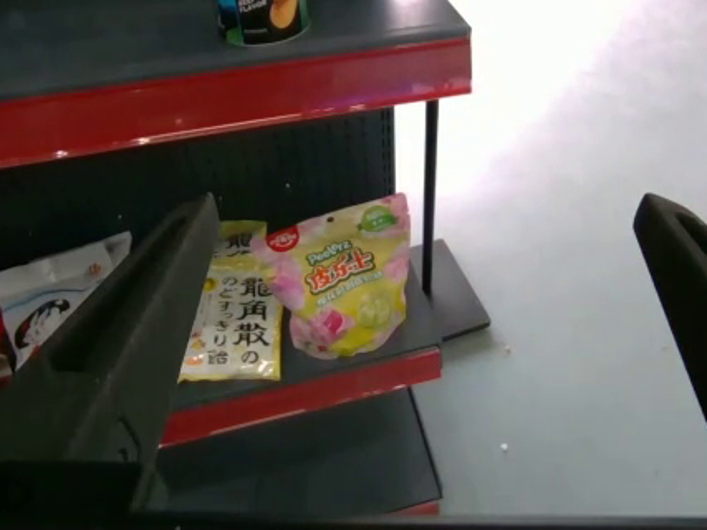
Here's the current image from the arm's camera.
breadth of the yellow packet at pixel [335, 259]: 0.155 m
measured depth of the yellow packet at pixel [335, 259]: 0.621 m
